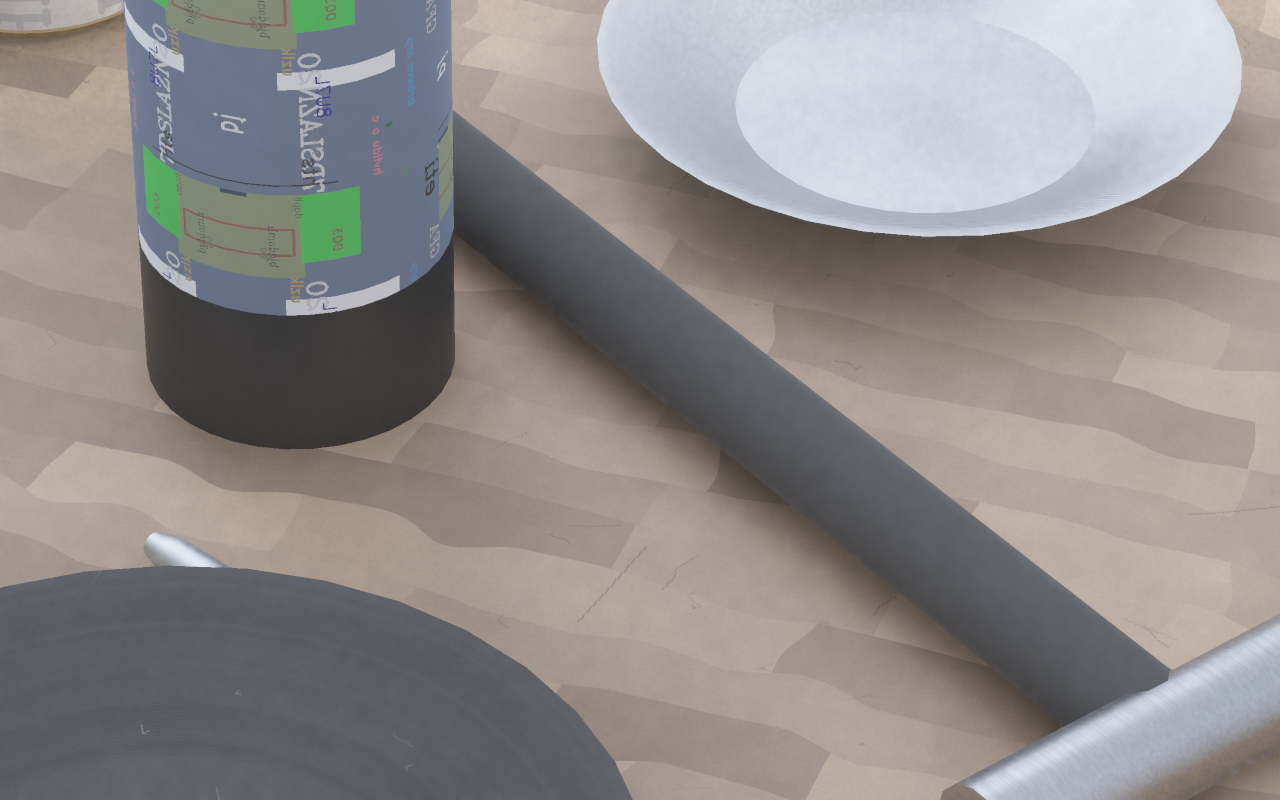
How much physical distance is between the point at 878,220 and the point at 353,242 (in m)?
0.156

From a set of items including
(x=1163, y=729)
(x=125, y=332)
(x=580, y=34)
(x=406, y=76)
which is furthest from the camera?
(x=580, y=34)

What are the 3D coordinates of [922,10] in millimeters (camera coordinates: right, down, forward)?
(77, -106, 1245)

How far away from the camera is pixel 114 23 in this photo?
1.242 metres

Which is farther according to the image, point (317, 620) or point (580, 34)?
point (580, 34)

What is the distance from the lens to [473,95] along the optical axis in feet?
3.992

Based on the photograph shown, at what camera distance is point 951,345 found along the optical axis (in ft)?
3.712

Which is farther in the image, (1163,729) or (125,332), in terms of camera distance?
(125,332)

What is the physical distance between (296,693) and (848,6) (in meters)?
0.322

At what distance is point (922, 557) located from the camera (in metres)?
1.032

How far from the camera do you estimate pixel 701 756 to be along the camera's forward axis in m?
1.009

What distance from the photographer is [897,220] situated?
3.794 ft

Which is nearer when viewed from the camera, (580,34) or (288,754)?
(288,754)

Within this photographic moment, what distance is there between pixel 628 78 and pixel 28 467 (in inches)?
7.93

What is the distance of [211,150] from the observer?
104.6 cm

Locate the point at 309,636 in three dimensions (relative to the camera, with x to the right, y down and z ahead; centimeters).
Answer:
(-7.4, 5.3, 101.4)

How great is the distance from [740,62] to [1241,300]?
0.159 metres

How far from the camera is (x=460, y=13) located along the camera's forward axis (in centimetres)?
124.9

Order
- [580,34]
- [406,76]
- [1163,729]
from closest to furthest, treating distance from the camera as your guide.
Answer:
[1163,729], [406,76], [580,34]

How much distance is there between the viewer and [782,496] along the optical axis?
3.507ft

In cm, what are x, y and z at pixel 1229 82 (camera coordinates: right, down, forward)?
(15.3, -8.3, 118.6)

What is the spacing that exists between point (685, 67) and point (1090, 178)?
0.114 m

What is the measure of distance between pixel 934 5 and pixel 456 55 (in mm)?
132
